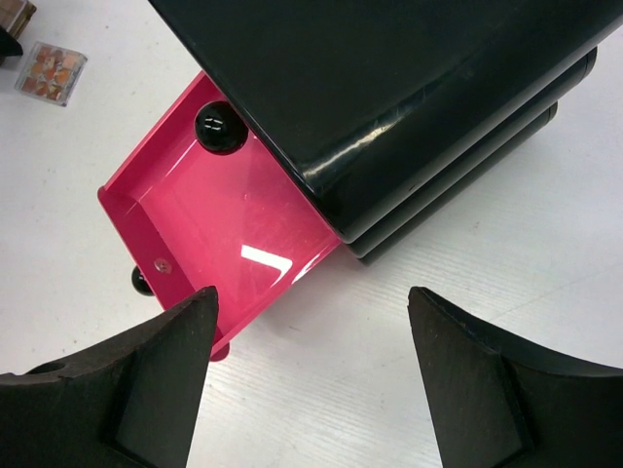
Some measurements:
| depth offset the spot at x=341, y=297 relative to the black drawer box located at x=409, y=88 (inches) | 6.7 |
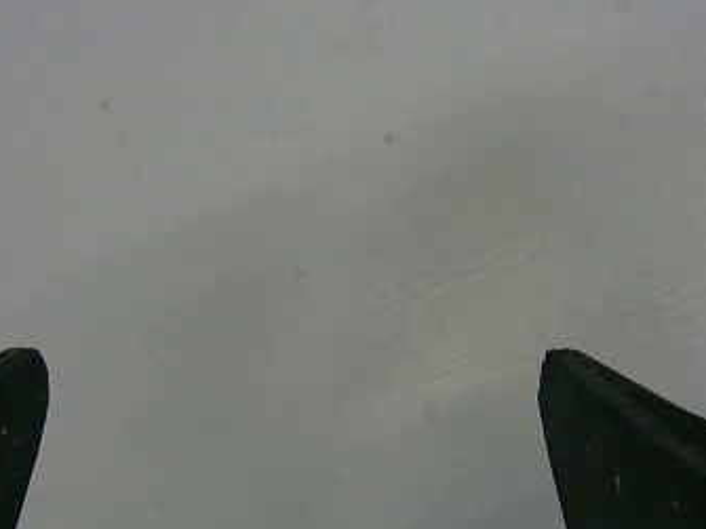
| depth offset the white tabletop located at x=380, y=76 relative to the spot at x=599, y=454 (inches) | 6.6 |
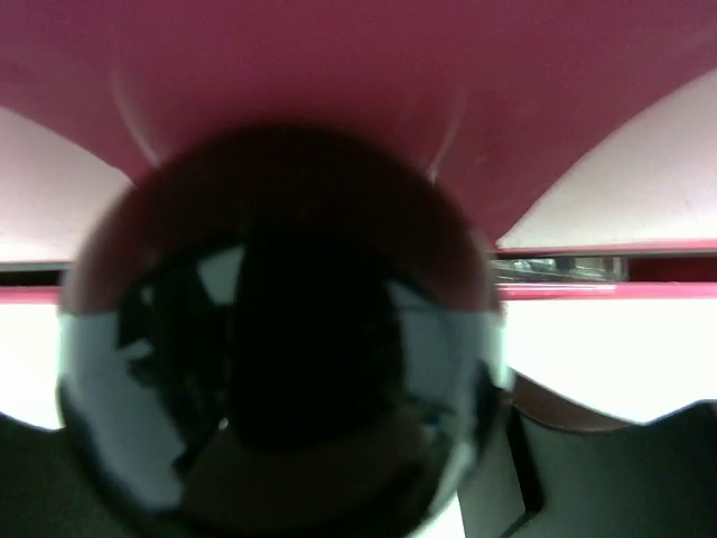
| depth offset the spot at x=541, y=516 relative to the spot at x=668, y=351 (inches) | -4.5 |
